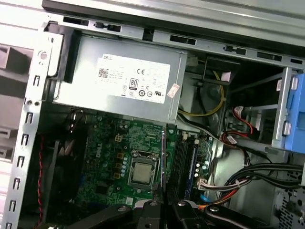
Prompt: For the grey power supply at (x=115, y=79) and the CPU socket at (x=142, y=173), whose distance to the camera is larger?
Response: the CPU socket

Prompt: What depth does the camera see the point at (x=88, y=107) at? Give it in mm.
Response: 202mm

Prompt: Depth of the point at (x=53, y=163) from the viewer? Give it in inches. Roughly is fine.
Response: 8in

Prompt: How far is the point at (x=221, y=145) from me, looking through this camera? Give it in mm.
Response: 349mm

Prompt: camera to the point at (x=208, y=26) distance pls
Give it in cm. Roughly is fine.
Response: 18cm

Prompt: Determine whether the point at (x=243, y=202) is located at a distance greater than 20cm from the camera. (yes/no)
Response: yes

